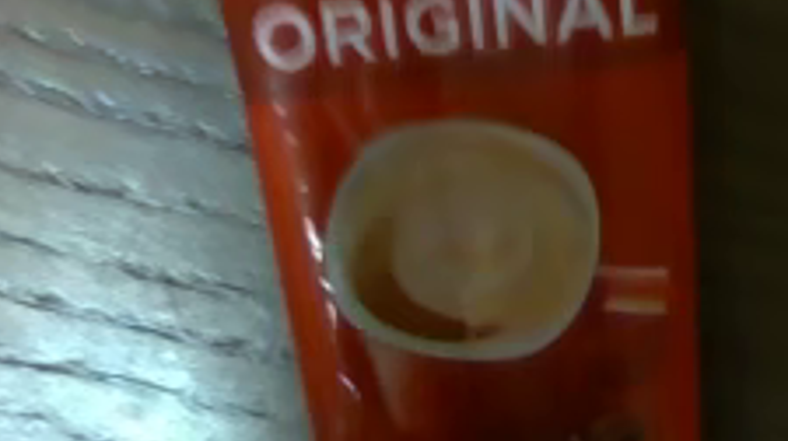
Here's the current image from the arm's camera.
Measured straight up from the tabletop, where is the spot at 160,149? 0 millimetres
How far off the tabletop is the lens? 84 millimetres
